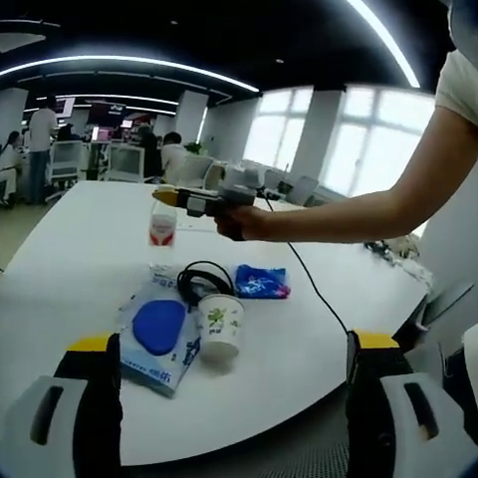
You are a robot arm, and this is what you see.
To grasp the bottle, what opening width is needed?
5.2 cm
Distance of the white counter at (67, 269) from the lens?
33.8 cm
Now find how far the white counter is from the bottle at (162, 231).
22.4 cm
